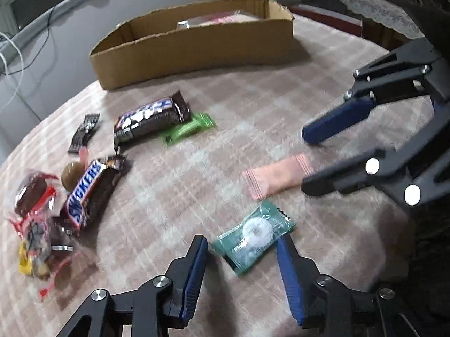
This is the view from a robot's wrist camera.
If a tool sweeps the green wrapper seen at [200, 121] rightward in the camera image, does the green wrapper get closer to the round brown candy seen at [72, 171]?
Answer: no
Imagine looking back at the camera from the far side of the scene. Would the round brown candy seen at [72, 171] be on your left or right compared to the teal packet seen at [241, 245]?
Answer: right
Bucketing x into two bins where bin 0 is the left half, which does the part of the box seen at [146, 47] fall in, column 0 or column 1?
Answer: column 0
